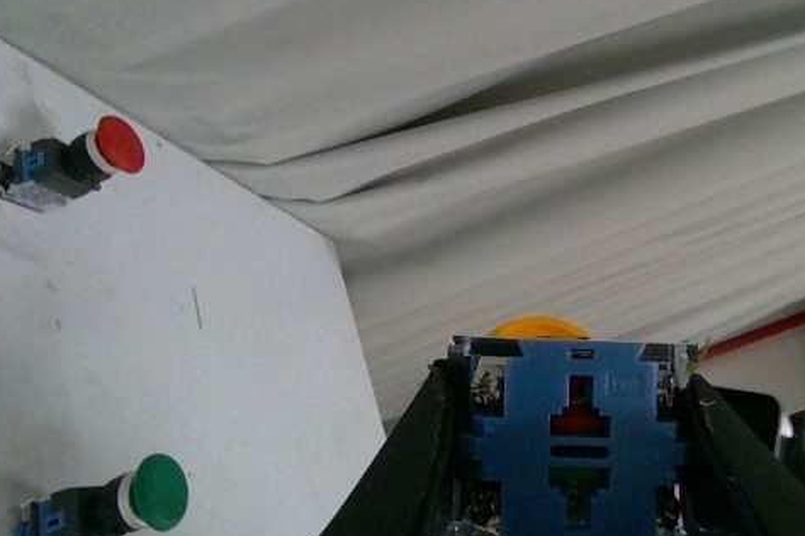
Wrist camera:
**If this photo were turned upside down, which would then appear lower in it: the red button at [119, 145] or the green button at [158, 491]?**
the red button

**Say the red button at [119, 145] is blown leftward. Does it drift toward the edge or the middle of the image?**
the edge

